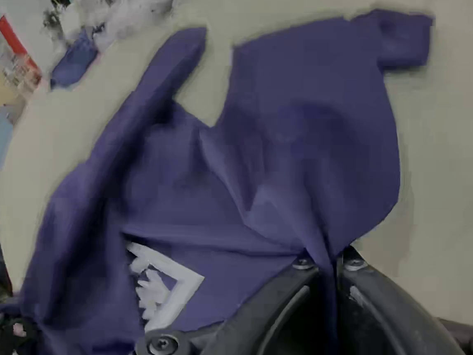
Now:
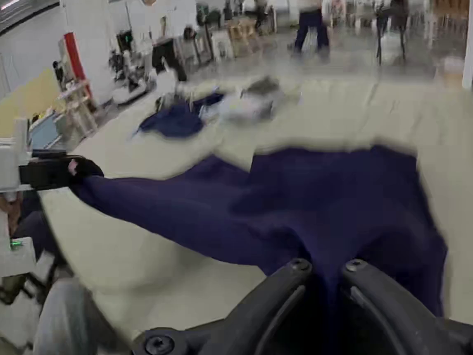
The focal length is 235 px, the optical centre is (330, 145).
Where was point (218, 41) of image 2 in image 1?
out of view
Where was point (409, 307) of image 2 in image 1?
on the gripper
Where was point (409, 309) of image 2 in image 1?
on the gripper
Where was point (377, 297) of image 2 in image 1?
on the gripper
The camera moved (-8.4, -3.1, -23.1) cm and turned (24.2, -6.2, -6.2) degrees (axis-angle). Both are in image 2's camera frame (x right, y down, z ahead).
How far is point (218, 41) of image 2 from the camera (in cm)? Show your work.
In image 1: out of view, so can't triangulate
Depth ≈ 413.3 cm
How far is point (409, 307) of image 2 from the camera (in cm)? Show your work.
In image 1: it moves with the camera, so can't triangulate
Depth ≈ 6.1 cm
